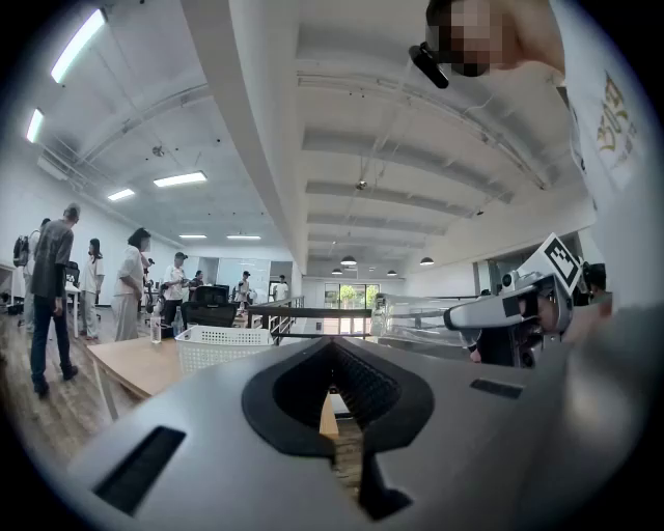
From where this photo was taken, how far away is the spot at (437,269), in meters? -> 5.363
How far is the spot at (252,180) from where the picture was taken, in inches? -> 50.0
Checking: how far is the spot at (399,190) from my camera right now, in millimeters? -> 3482
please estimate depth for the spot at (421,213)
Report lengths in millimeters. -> 4291
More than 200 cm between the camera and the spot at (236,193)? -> Yes
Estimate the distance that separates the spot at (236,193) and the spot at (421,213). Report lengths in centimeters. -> 530.4
